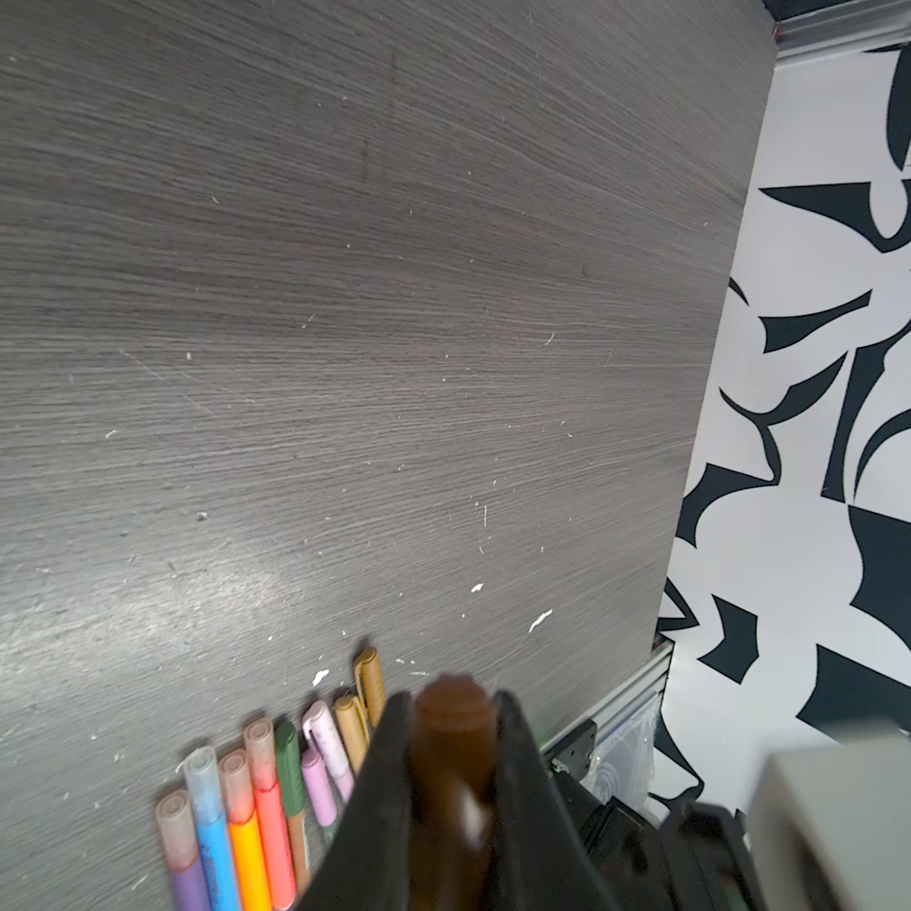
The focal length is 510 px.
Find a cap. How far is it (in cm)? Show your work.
Location: (173, 811)
Endpoints: (169, 794), (185, 869)
Span in the image = sqrt((185 - 169)^2 + (869 - 794)^2) = 77 px
Actual span ≈ 3.7 cm
Depth = focal length * actual span / span in the image = 510 * 3.7 / 77 = 24.5 cm
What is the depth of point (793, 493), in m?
0.624
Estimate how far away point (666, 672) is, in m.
0.749
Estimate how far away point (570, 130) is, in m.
0.360
